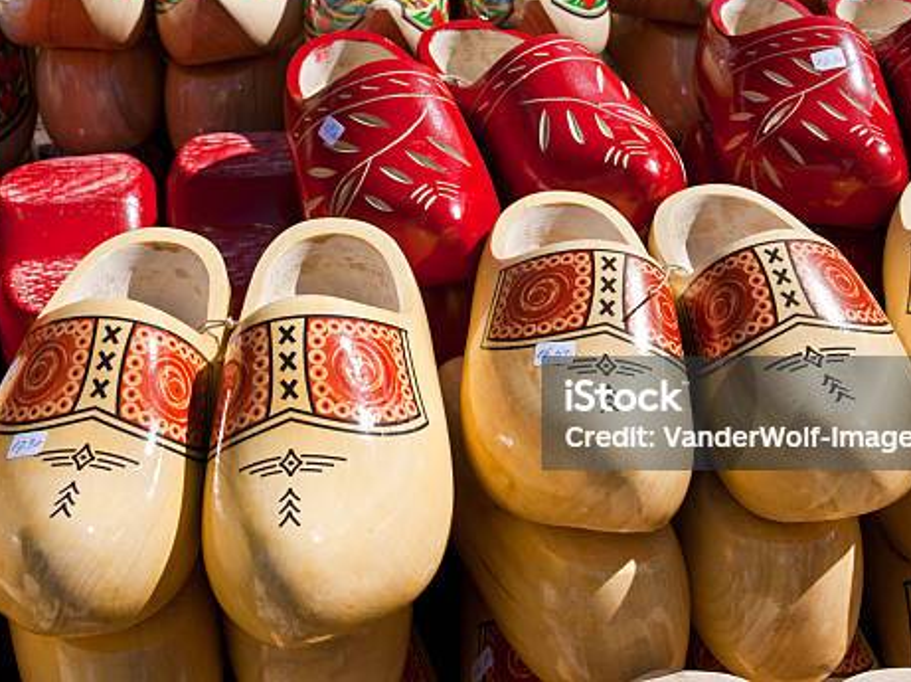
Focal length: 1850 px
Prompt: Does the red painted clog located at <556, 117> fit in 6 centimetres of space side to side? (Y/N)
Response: N

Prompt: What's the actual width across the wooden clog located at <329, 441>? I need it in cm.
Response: 11 centimetres

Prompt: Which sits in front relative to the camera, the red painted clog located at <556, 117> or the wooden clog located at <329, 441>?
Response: The wooden clog

